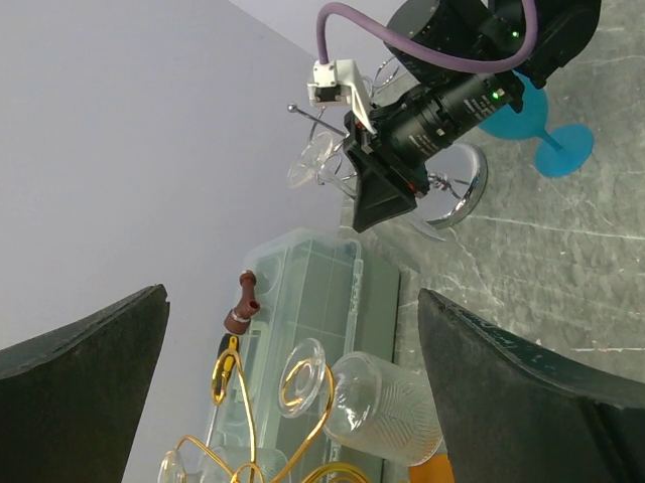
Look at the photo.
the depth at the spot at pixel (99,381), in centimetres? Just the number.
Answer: 9.9
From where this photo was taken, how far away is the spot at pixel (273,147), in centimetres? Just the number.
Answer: 90.1
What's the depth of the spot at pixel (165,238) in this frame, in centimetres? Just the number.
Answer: 73.5
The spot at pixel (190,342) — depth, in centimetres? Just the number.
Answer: 72.5
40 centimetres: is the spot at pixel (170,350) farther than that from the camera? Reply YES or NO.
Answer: YES
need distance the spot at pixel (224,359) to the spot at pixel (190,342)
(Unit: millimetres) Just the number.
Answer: 93
